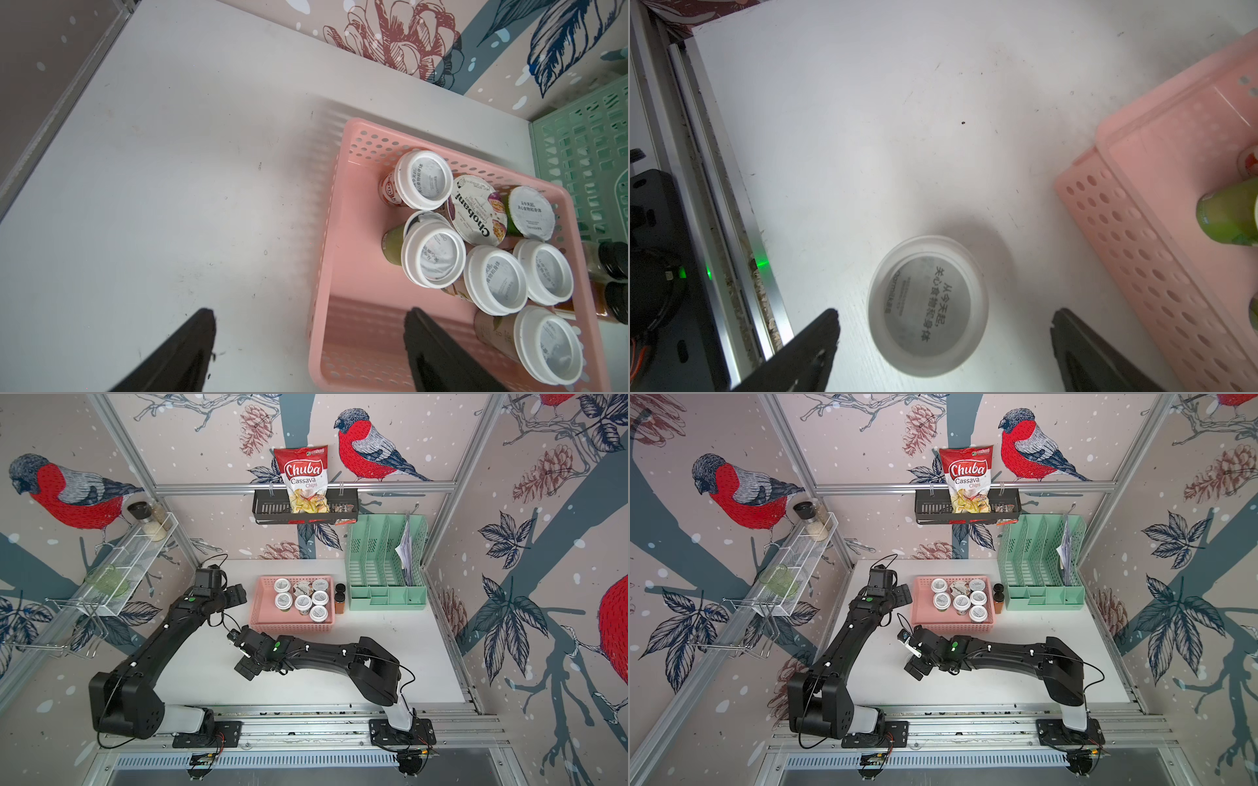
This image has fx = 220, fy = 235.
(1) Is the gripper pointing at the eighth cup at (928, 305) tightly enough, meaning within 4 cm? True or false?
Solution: True.
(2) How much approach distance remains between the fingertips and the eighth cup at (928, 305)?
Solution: Approximately 2.0 cm.
